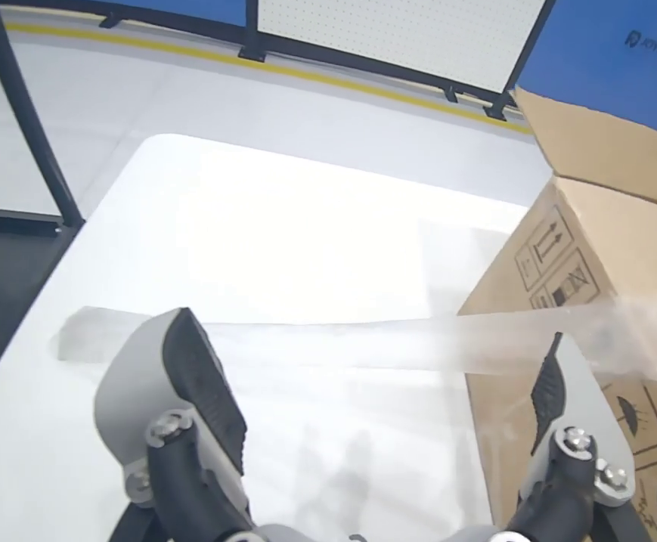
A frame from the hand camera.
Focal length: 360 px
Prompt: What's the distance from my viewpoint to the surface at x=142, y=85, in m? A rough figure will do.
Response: 1.8

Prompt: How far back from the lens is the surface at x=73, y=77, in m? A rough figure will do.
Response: 1.7

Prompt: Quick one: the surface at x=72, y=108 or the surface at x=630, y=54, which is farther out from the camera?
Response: surface at x=630, y=54

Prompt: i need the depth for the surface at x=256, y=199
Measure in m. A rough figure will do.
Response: 0.4

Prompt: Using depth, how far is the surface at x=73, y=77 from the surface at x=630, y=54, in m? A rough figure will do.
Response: 2.9

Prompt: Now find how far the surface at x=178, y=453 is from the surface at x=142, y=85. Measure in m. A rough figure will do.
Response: 2.1

